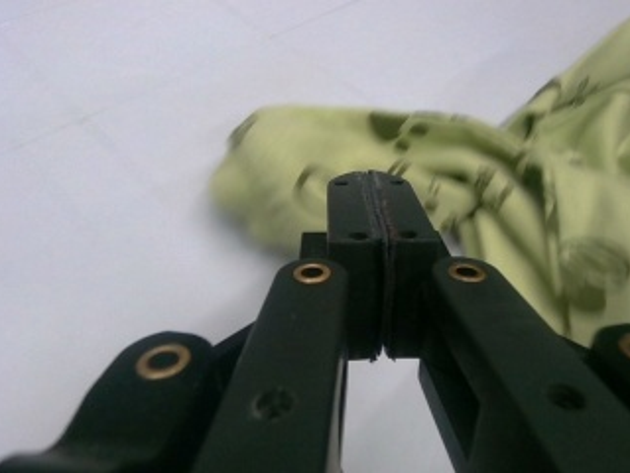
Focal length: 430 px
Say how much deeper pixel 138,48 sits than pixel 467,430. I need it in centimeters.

~17.6 cm

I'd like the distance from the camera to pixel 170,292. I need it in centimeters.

~16.1 cm

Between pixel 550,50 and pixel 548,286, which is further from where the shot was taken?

pixel 550,50

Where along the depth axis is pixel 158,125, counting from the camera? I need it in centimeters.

~21.3 cm

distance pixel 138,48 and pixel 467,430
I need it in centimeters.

~25.8 cm

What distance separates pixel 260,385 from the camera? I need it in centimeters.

~5.5 cm

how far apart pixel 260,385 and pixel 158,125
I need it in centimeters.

~18.7 cm

